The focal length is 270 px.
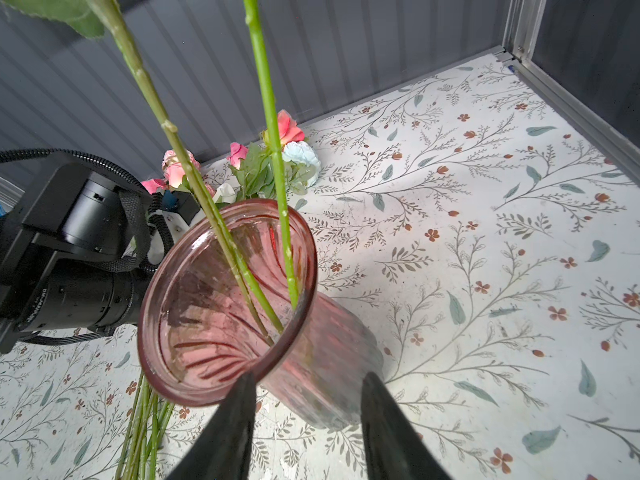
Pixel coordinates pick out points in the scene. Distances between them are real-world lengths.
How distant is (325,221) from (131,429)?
36.1 cm

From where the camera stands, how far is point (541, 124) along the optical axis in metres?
0.380

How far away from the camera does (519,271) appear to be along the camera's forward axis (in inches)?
11.60

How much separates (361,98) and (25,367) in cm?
79.6

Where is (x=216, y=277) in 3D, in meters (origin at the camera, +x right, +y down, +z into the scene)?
(-0.066, 0.022, 0.167)

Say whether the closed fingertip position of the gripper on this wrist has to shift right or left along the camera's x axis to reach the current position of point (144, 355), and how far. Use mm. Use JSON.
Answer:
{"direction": "left", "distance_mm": 75}

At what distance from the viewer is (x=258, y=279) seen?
0.179 meters

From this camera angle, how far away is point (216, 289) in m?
0.167

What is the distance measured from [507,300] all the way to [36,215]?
1.320ft

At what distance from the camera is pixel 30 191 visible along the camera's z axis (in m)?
0.177

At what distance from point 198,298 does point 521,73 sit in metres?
0.584

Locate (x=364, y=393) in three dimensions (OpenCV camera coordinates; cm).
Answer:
(1.4, 4.7, 9.1)

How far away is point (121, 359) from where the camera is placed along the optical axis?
1.311 feet

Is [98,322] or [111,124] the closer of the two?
[98,322]

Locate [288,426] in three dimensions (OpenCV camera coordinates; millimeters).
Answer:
(-34, 183, 285)

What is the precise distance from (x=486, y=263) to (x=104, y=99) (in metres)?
0.725

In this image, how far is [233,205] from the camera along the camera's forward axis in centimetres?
15.4

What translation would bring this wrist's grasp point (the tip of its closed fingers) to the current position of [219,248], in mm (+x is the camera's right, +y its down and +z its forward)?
(-57, -44, 68)

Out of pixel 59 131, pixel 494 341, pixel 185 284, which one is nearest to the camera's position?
pixel 185 284

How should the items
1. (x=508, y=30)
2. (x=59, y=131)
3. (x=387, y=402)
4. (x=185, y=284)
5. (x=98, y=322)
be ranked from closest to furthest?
(x=387, y=402), (x=185, y=284), (x=98, y=322), (x=508, y=30), (x=59, y=131)

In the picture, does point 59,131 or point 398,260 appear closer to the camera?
point 398,260

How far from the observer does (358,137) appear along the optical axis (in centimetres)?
49.1

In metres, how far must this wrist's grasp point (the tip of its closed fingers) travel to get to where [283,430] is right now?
0.237

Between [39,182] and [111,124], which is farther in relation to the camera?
[111,124]

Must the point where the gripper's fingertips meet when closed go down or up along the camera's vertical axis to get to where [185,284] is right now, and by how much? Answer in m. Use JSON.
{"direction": "up", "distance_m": 0.024}

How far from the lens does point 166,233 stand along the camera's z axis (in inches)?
11.39

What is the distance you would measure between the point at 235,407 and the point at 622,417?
0.996ft
